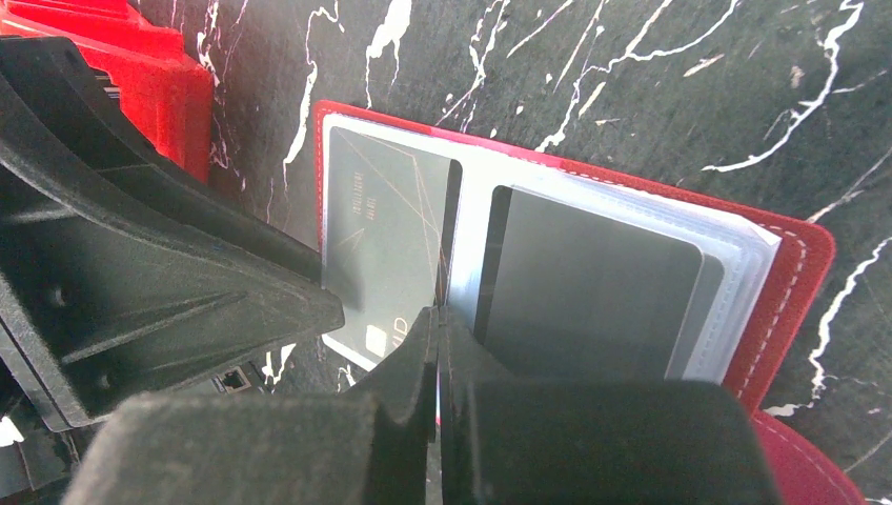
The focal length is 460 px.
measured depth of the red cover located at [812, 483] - 9 centimeters
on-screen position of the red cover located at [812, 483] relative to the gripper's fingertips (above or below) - below
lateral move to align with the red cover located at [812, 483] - right by 8 centimeters
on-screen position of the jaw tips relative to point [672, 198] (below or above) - below
